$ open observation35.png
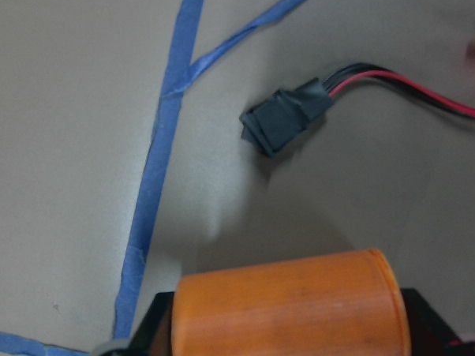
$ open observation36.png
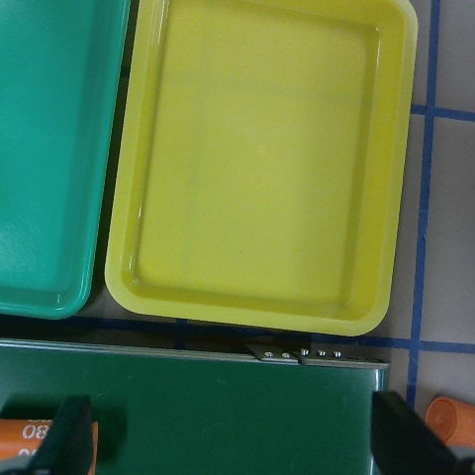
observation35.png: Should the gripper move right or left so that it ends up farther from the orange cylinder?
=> Left.
